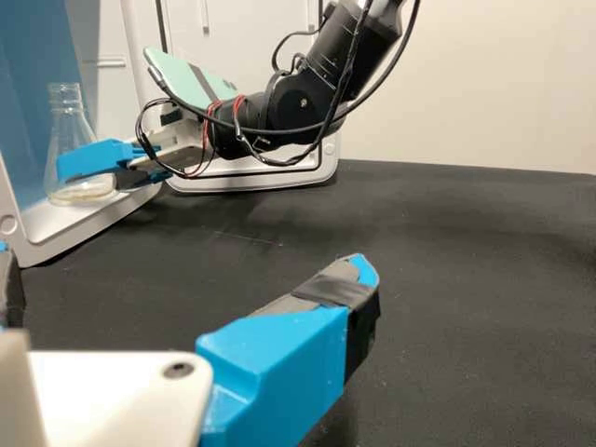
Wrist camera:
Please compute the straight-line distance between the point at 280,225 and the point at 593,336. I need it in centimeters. They're about 33.1cm apart.
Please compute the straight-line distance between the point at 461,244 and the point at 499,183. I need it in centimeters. They're about 23.5cm apart.
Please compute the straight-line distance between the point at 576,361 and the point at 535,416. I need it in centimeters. They're about 7.0cm apart.
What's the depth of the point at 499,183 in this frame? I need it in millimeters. 647mm or so.
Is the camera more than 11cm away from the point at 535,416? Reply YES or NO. YES.
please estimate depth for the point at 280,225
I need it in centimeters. Roughly 52.7cm.
